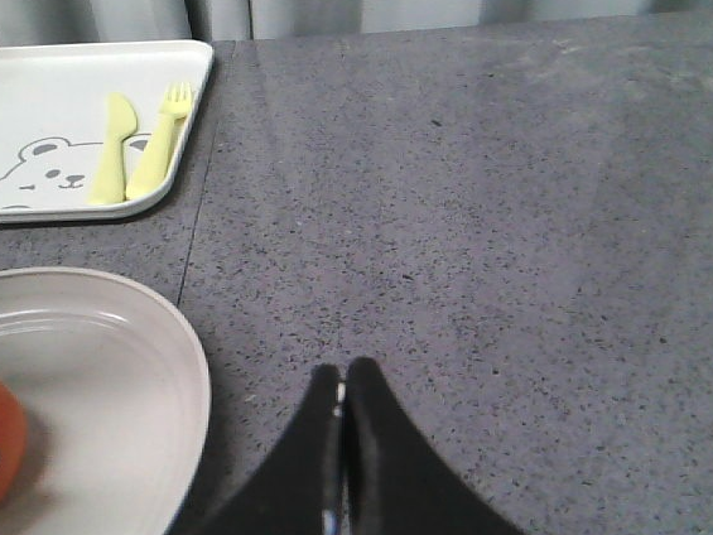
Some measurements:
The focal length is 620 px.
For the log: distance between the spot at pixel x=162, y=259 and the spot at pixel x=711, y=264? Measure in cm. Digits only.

30.7

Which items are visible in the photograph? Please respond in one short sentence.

The view contains a white tray with a bear face, a yellow knife and fork, a pale round dish holding an orange-red object, a dark speckled surface and a black gripper.

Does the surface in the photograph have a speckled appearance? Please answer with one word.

Yes

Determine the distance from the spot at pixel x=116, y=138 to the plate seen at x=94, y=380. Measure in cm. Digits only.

22.6

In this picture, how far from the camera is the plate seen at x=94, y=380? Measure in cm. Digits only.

29.6

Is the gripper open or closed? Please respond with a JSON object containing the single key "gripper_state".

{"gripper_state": "closed"}

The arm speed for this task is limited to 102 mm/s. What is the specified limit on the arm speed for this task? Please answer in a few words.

102 mm/s

